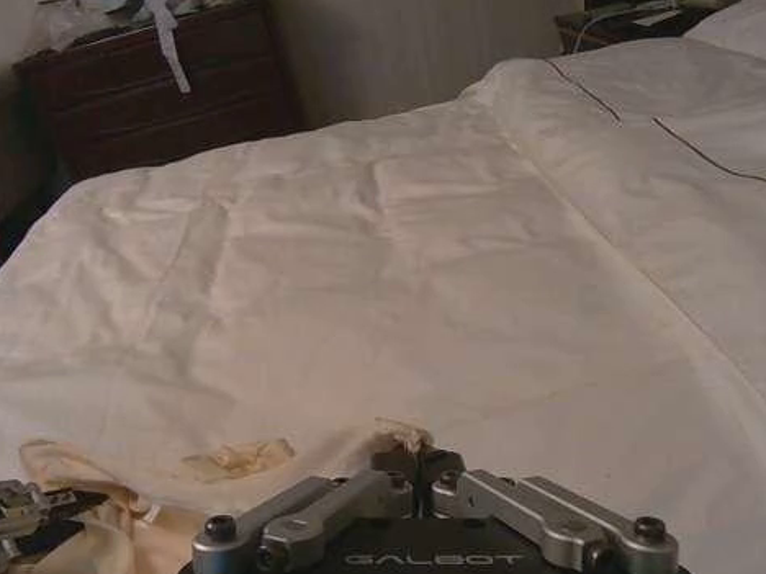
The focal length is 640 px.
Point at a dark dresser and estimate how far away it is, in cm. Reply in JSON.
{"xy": [110, 102], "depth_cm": 293.4}
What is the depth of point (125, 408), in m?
0.734
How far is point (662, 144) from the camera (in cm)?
89.4
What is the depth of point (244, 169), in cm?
148.5
